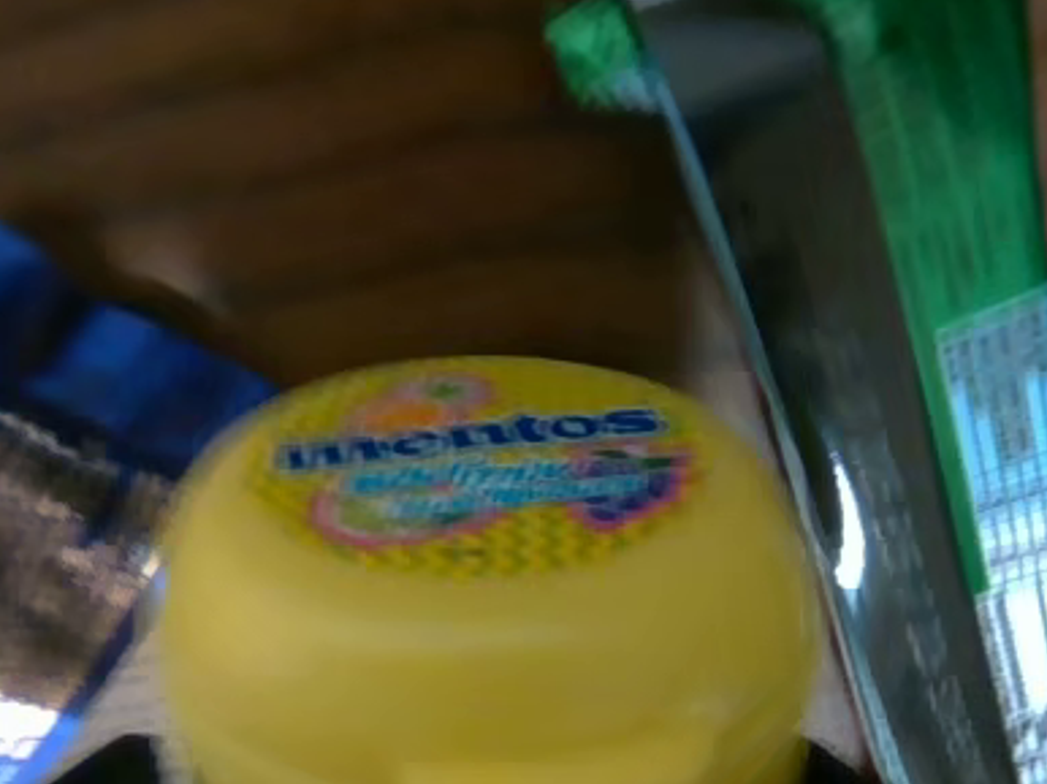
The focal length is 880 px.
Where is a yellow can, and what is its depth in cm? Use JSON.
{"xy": [492, 606], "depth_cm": 6.0}
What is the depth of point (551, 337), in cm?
9.9
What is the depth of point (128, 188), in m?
0.089
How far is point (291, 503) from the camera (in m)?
0.069
